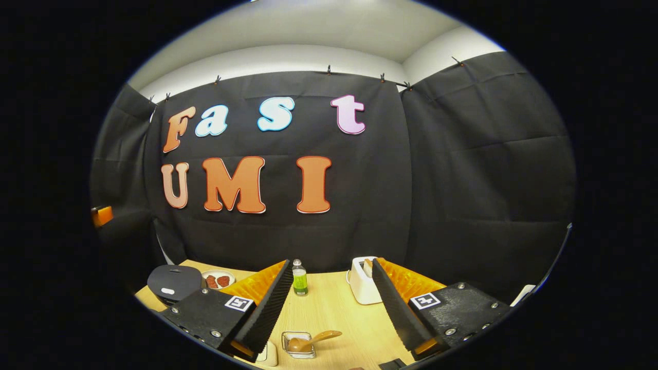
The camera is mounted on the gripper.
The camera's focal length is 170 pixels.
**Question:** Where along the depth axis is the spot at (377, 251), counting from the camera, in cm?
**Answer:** Roughly 86.5 cm.

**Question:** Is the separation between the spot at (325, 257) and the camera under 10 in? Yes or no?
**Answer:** No.

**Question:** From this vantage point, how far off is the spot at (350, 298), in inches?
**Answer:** Roughly 20.0 in.

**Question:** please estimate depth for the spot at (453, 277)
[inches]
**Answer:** Roughly 19.7 in.

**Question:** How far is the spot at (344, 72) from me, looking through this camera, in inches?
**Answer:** Roughly 32.4 in.

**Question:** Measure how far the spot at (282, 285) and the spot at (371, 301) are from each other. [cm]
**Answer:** Roughly 52.1 cm.

